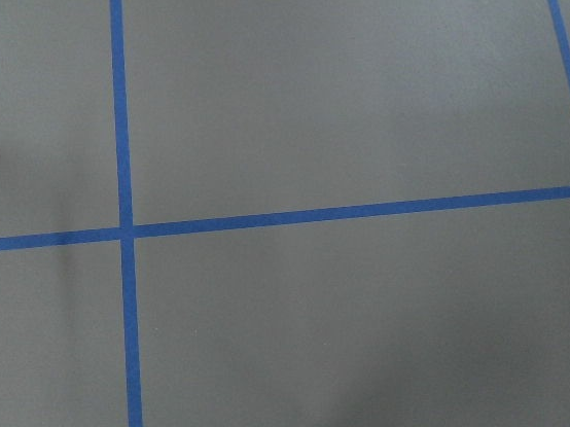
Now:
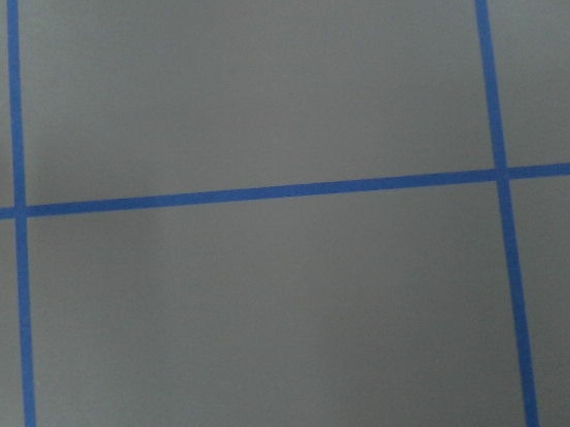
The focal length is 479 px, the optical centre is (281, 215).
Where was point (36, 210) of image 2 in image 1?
[145, 230]
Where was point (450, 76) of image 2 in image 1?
[543, 101]
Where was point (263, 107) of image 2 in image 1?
[376, 127]
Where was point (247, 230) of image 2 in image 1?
[368, 247]
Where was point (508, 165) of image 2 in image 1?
out of view
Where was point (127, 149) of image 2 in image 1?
[241, 167]
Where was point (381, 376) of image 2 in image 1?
[512, 389]
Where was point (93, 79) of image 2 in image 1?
[203, 98]
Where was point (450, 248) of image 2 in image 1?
[562, 259]
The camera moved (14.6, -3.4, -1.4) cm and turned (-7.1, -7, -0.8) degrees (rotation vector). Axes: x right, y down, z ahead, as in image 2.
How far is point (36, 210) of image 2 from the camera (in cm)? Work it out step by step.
Match in image 1: (145, 230)
Lens distortion: small
With the camera's turn undone = (145, 230) rotated by (7.1, 7, 0.8) degrees = (206, 169)
Parallax in x = 206 − 36 = 170 px
Pixels from centre = 206 − 281 = -75 px
Depth = (focal length × move right − pixels from centre × move ahead) / parallax = (479 × 14.6 − (-75) × (-1.4)) / 170 = (6993.4 − 105) / 170 = 6888.4 / 170 = 40.5 cm
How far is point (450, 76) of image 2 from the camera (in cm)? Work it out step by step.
Match in image 1: (543, 101)
Lens distortion: small
With the camera's turn undone = (543, 101) rotated by (7.1, 7, 0.8) degrees = (640, 28)
Parallax in x = 640 − 450 = 190 px
Pixels from centre = 640 − 281 = 359 px
Depth = (focal length × move right − pixels from centre × move ahead) / parallax = (479 × 14.6 − 359 × (-1.4)) / 190 = (6993.4 − (-502.6)) / 190 = 7496 / 190 = 39.5 cm
